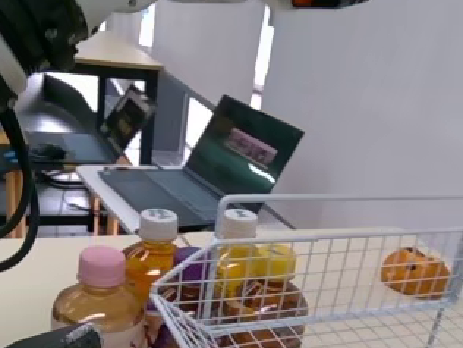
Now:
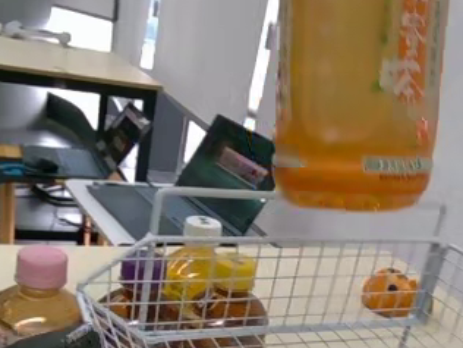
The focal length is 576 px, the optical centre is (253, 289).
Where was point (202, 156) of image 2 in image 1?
[210, 138]
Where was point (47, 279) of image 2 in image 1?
[108, 278]
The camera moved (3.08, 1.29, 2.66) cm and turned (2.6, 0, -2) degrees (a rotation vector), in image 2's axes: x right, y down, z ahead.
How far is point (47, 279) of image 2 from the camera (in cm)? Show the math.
Same point in image 1: (108, 278)
Lens distortion: small
With the camera's turn undone = (108, 278) rotated by (-2.6, 0, 2) degrees = (108, 299)
Parallax in x = 108 − 47 = 61 px
Pixels from centre = 108 − 253 = -145 px
Depth = (focal length × move right − pixels from centre × move ahead) ÷ parallax = (576 × 3.08 − (-145) × 2.66) ÷ 61 = (1774.08 − (-385.7)) ÷ 61 = 2159.78 ÷ 61 = 35.4 cm
